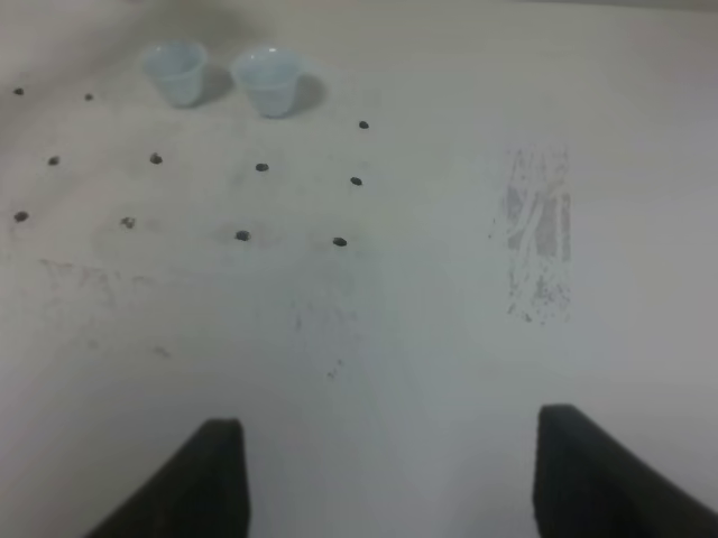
Q: Work out how far the surface at (242, 269) is from the camera's viewpoint.
A: I'd estimate 18.7 inches.
Q: The surface at (316, 489) — depth?
A: 14.7 inches from the camera.
Q: Find the depth of the surface at (30, 48).
A: 26.1 inches, roughly.
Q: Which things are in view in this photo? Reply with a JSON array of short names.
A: ["two small cups", "white tabletop with dark spots and scuff marks", "two dark gripper fingers"]
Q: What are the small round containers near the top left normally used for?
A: Holding drinks
Q: Distance of the teacups near (175, 70) from the lens?
A: Looks like 22.9 inches.
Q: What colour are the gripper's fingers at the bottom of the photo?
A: Black
